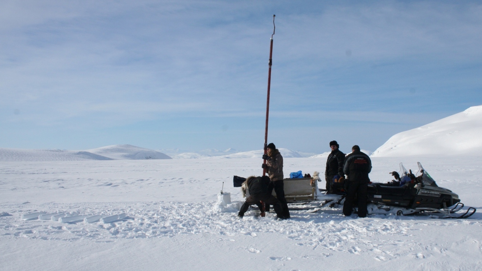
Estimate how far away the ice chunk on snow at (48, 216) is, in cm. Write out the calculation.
Edges: (38, 216), (57, 214)
Real size ≈ 37.6 cm
Size in the image = sqrt((57 - 38)^2 + (216 - 214)^2) = 19 px
Focal length ≈ 340 px
Distance = focal length * real size / size in the image = 340 * 37.6 / 19 = 672.8 cm
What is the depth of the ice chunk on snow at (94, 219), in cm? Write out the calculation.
Edges: (83, 220), (103, 215)
Real size ≈ 37.6 cm
Size in the image = sqrt((103 - 83)^2 + (220 - 215)^2) = 21 px
Distance = focal length * real size / size in the image = 340 * 37.6 / 21 = 608.8 cm
